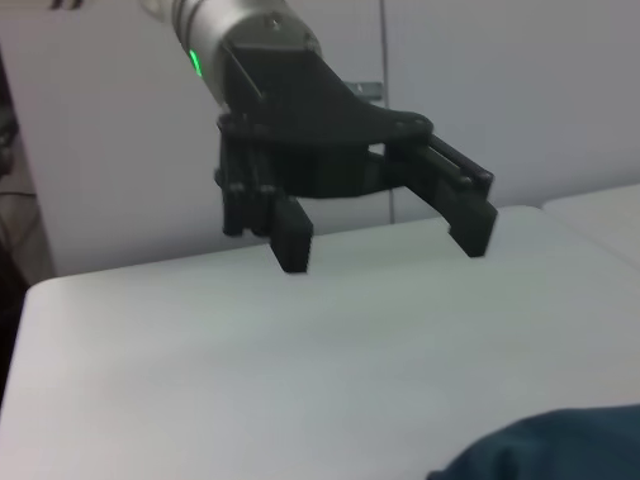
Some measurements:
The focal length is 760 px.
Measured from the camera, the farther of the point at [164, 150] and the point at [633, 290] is the point at [164, 150].
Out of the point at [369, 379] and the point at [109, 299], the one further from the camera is the point at [109, 299].
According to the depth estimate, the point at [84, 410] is 59.0 cm from the camera.
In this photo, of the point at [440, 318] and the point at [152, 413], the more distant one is the point at [440, 318].
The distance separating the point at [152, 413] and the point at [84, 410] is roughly 5.4 cm.
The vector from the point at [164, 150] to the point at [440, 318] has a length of 36.0 cm.
